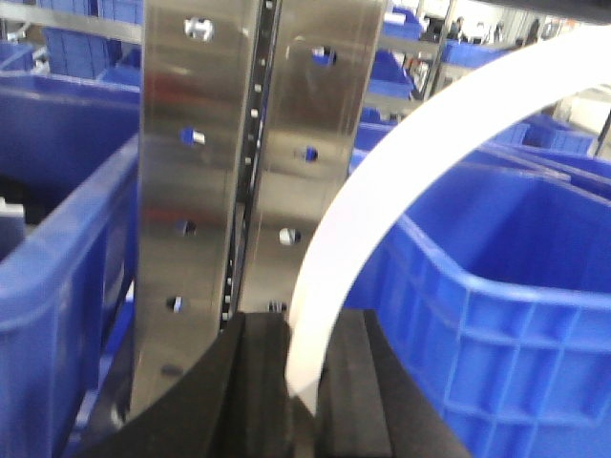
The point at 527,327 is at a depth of 25.3cm.
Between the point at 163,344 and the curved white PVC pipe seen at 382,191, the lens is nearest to the curved white PVC pipe seen at 382,191.
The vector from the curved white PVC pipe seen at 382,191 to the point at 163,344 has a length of 22.3cm.
